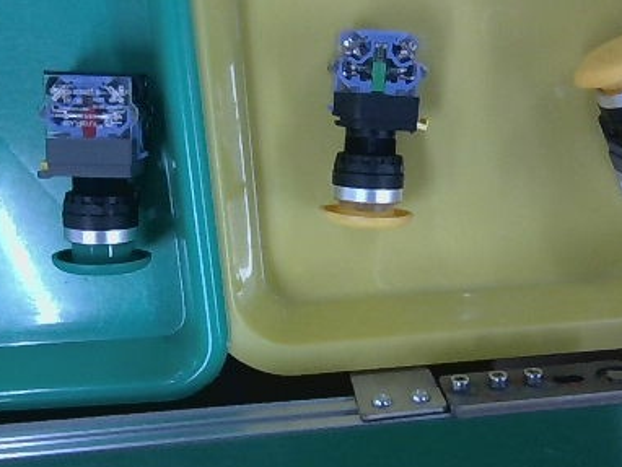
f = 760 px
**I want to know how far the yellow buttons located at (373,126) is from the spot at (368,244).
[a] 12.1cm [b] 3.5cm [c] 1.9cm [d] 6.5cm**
d

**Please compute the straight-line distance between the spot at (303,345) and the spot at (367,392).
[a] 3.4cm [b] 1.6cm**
a

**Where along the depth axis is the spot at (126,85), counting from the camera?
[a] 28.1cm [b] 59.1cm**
a

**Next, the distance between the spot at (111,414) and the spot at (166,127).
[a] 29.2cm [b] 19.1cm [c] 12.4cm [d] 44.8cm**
c

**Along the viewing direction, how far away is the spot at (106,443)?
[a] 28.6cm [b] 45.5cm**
a

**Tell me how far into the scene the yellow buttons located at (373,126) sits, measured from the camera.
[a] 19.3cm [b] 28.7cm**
b

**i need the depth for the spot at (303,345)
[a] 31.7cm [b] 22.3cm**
a

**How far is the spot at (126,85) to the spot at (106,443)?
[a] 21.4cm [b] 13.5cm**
b

